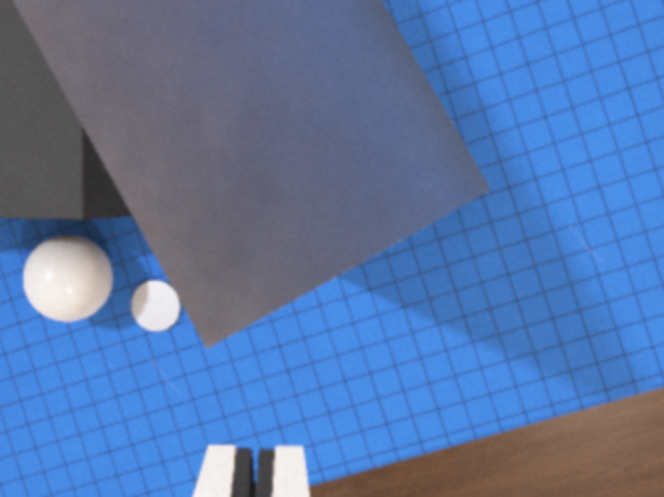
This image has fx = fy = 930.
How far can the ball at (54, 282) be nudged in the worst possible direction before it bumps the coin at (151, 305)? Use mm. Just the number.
9
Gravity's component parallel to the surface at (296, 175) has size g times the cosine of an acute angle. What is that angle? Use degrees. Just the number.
22
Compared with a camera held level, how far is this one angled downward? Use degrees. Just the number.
80
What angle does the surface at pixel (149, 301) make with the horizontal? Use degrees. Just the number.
0
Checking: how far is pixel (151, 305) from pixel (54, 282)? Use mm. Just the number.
40
